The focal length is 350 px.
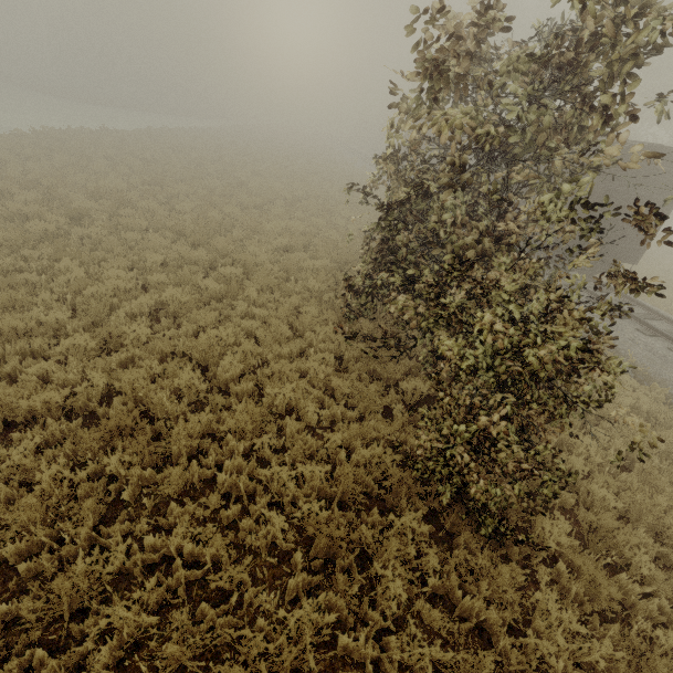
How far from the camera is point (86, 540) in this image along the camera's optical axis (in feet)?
13.8

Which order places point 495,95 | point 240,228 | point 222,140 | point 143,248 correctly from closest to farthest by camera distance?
1. point 495,95
2. point 143,248
3. point 240,228
4. point 222,140

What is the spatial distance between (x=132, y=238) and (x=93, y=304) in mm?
4614

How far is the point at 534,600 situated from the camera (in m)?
4.10

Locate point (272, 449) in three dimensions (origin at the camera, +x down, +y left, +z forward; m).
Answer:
(1.81, 1.03, 5.75)

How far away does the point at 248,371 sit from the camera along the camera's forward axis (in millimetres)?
7324

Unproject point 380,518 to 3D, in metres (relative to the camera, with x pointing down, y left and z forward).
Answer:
(2.55, -0.63, 4.99)

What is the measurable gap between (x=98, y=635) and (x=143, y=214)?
42.0ft

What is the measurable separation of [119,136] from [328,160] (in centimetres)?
1833

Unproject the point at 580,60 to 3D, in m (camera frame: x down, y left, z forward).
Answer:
(-3.16, -2.79, 3.94)

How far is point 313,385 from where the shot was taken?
7.20 meters

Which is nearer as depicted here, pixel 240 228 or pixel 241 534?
pixel 241 534

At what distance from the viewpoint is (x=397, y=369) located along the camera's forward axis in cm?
768

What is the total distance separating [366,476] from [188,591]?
2.63 meters

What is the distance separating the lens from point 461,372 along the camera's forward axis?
12.0ft

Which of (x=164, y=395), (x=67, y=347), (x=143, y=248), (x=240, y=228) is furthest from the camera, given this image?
(x=240, y=228)

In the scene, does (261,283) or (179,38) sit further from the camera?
(179,38)

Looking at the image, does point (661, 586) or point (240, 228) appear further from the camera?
point (240, 228)

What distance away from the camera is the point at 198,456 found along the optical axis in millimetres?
5593

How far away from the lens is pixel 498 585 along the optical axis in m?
4.32

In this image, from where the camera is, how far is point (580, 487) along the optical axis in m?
6.11
